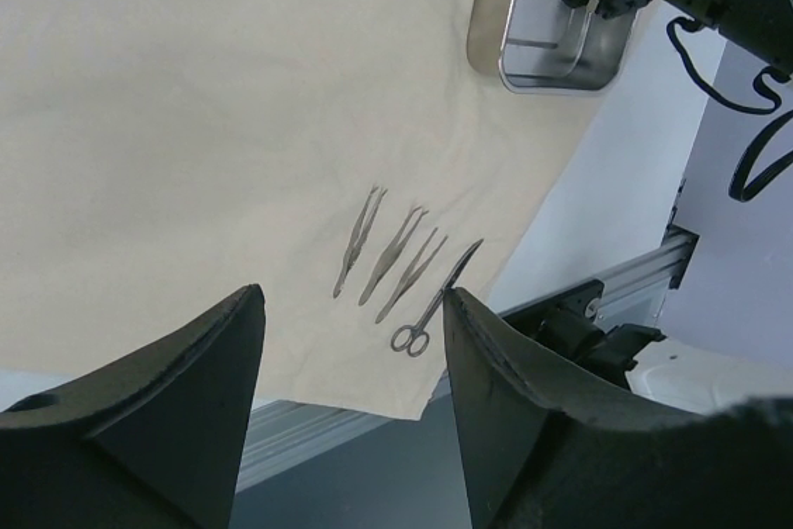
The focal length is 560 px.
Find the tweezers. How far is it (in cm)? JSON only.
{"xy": [369, 213], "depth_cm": 44.4}
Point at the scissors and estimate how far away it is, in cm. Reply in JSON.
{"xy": [415, 331], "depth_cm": 54.1}
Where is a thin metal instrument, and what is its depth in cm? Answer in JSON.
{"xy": [391, 255], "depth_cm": 47.7}
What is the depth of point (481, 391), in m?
0.100
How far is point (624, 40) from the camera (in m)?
0.494
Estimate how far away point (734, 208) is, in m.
0.761
